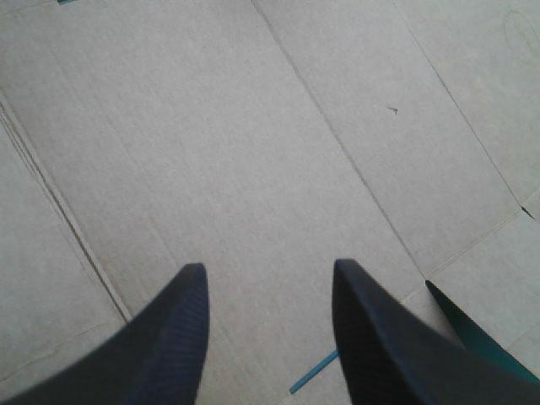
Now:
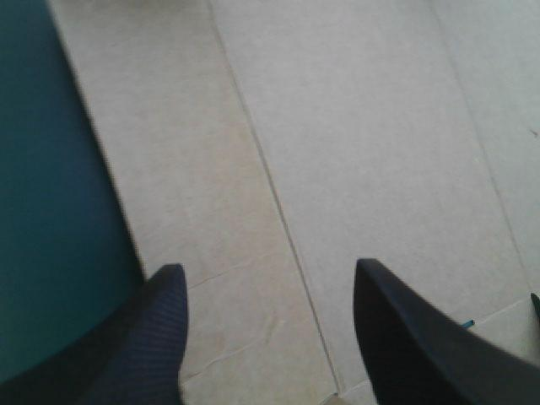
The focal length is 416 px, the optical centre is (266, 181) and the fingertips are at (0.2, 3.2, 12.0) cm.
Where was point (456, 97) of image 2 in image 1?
[298, 93]
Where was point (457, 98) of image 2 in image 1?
[299, 93]
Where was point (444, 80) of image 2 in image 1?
[280, 78]
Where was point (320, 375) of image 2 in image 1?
out of view
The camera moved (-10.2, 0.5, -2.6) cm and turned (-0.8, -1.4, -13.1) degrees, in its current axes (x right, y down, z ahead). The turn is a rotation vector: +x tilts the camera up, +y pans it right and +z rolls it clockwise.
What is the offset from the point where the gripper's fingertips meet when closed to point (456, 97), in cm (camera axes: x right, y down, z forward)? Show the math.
In image 1: (298, 93)
Lens distortion: small
Corrected for the turn = (298, 93) rotated by (0.8, 1.4, 13.1) degrees = (328, 97)
Disparity in x = 328 − 456 = -128 px
Pixels from centre = 328 − 266 = 62 px
Depth = (focal length × move right − pixels from centre × move ahead) ÷ disparity = (416 × (-10.2) − 62 × (-2.6)) ÷ (-128) = (-4243.2 − (-161.2)) ÷ (-128) = -4082 ÷ (-128) = 31.9 cm
Right of the camera ≈ 14.4 cm
Down from the camera ≈ -6.4 cm
From the fingertips = (right, down, depth) − fingertips = (14.4, -6.4, 31.9) − (0.2, 3.2, 12.0) = (14.2, -9.6, 19.9) cm
Is that point where the fingertips would close? no
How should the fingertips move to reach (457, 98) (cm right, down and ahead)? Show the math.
In image 1: (299, 93)
Lens distortion: small
Corrected for the turn = (299, 93) rotated by (0.8, 1.4, 13.1) degrees = (329, 98)
Disparity in x = 329 − 457 = -128 px
Pixels from centre = 329 − 266 = 63 px
Depth = (focal length × move right − pixels from centre × move ahead) ÷ disparity = (416 × (-10.2) − 63 × (-2.6)) ÷ (-128) = (-4243.2 − (-163.8)) ÷ (-128) = -4079.4 ÷ (-128) = 31.9 cm
Right of the camera ≈ 14.5 cm
Down from the camera ≈ -6.3 cm
From the fingertips = (right, down, depth) − fingertips = (14.5, -6.3, 31.9) − (0.2, 3.2, 12.0) = (14.3, -9.5, 19.9) cm
Is that point where the fingertips would close? no
